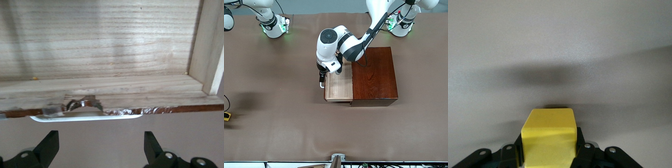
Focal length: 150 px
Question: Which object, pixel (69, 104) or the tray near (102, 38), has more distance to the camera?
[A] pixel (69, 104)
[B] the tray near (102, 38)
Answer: B

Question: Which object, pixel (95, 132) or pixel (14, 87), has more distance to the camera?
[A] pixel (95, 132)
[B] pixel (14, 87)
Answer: A

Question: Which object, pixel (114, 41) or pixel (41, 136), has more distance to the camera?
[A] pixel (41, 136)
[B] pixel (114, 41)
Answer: A

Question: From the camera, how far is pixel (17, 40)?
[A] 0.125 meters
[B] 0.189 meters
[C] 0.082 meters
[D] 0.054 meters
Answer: B

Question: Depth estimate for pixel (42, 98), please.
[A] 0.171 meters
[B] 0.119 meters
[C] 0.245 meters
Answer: A

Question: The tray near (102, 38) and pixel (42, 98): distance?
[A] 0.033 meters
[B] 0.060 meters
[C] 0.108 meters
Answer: C

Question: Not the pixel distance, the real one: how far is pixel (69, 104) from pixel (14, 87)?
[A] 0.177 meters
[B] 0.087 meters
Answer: B

